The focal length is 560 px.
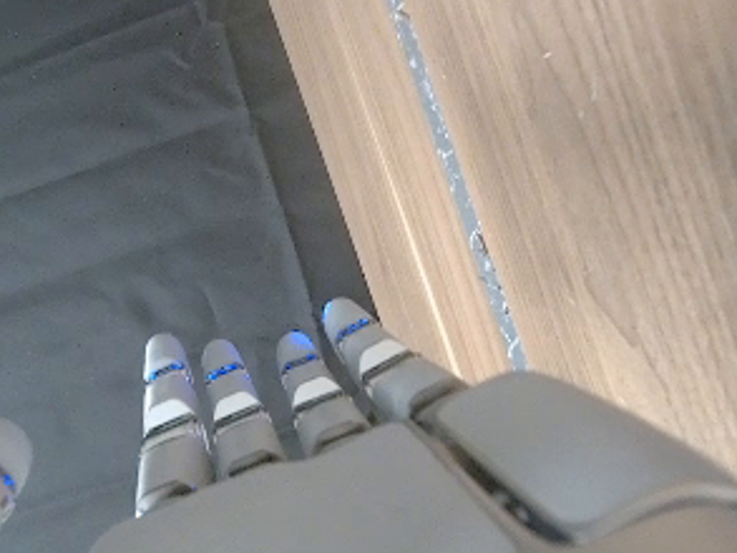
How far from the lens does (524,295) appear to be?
11.50 inches

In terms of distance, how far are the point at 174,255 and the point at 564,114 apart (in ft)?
1.360

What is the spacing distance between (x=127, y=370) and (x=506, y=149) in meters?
0.425

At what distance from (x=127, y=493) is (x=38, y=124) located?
35.5 centimetres

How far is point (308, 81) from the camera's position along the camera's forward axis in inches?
20.94

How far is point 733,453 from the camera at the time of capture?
201 mm

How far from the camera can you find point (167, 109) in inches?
21.18

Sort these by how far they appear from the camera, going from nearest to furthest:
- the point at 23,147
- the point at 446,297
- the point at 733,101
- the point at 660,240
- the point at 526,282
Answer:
the point at 733,101 → the point at 660,240 → the point at 526,282 → the point at 446,297 → the point at 23,147

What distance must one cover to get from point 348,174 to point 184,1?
230 millimetres

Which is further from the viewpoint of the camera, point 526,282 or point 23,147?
point 23,147

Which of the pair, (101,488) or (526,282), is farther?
(101,488)

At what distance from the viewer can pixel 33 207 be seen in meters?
0.507

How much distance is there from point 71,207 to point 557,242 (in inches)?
17.91

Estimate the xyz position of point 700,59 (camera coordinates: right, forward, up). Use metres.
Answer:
(0.077, 0.165, 0.048)

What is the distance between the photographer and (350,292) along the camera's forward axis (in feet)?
1.928

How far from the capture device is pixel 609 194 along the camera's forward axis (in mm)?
213

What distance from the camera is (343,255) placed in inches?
22.97

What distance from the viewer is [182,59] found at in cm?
54.1

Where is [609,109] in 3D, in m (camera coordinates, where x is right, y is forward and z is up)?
(0.070, 0.199, 0.046)

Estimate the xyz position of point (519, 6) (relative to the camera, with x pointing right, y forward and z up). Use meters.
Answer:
(0.049, 0.222, 0.085)

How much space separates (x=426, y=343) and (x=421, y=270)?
0.077 m

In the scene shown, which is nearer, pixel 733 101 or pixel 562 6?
pixel 733 101

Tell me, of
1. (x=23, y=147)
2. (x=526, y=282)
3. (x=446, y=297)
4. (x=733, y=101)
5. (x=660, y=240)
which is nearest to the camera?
(x=733, y=101)
